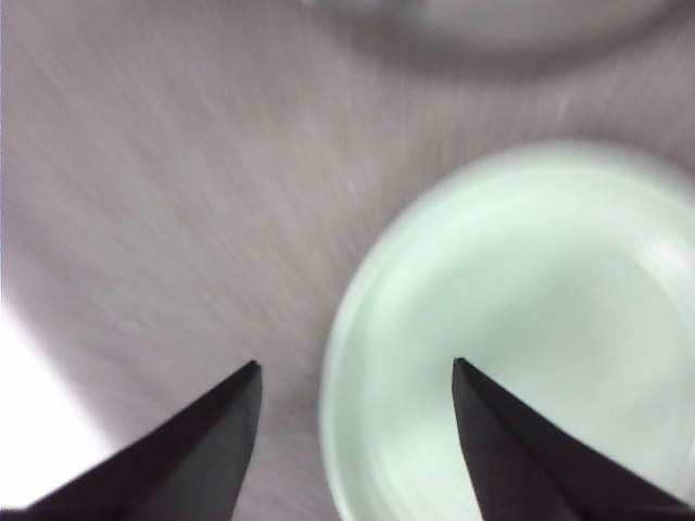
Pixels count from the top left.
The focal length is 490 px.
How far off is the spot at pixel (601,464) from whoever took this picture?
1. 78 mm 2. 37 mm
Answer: 1
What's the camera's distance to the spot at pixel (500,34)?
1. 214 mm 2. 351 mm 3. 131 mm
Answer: 1
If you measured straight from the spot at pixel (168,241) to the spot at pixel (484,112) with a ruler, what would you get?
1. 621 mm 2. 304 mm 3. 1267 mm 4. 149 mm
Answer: 4
